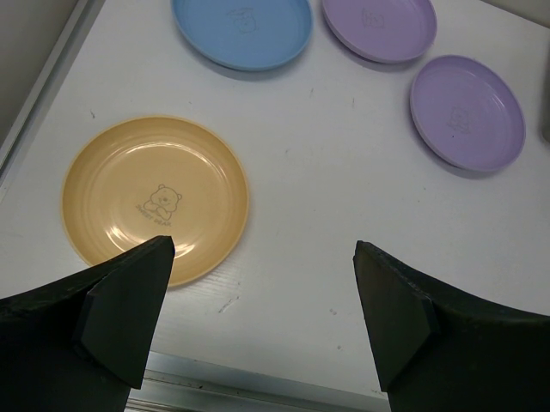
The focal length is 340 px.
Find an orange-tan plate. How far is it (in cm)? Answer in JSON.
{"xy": [157, 175], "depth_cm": 39.4}
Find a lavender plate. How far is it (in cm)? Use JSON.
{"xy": [384, 30], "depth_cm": 53.7}
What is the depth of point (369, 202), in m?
0.450
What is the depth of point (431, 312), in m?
0.077
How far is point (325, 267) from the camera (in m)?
0.413
